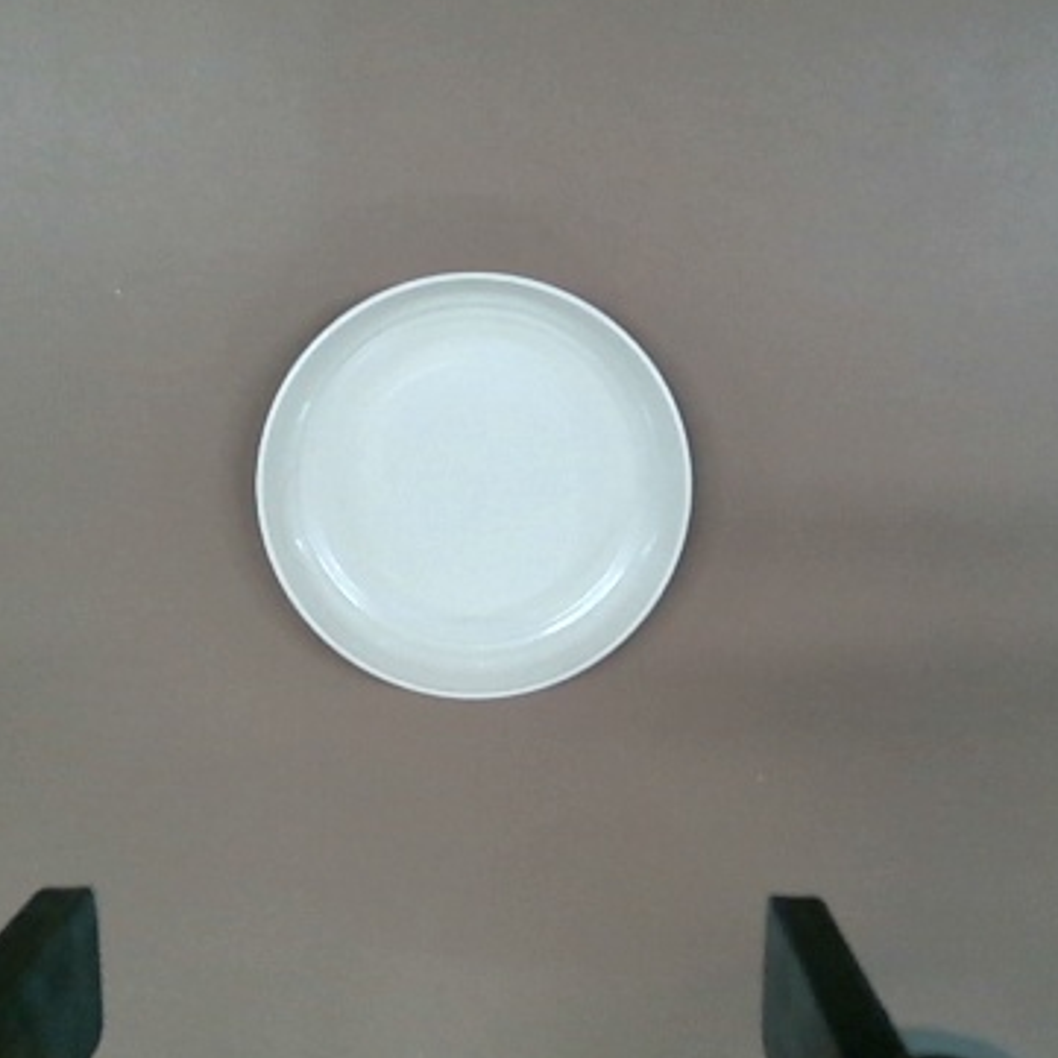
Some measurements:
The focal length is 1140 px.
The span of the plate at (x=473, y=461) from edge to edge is 8in.
